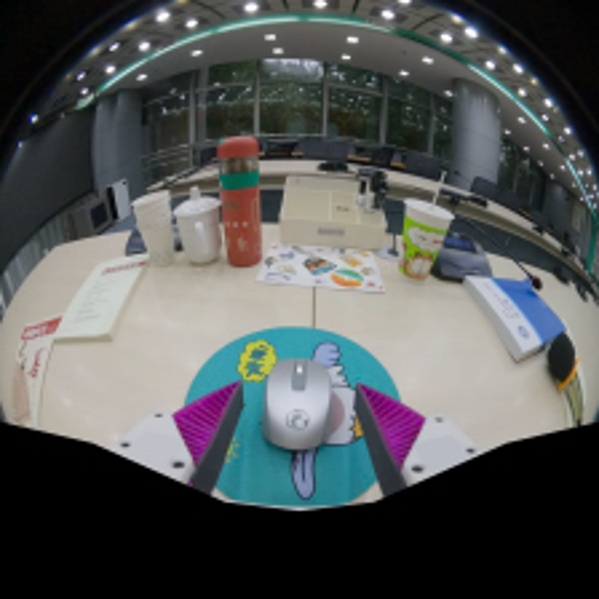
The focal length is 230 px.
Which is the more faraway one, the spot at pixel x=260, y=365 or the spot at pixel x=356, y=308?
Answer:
the spot at pixel x=356, y=308
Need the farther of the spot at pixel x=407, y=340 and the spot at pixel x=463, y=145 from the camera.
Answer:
the spot at pixel x=463, y=145
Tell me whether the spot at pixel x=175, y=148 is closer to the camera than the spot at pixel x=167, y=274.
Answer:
no
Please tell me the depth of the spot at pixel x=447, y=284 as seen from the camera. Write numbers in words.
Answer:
thirty-nine centimetres
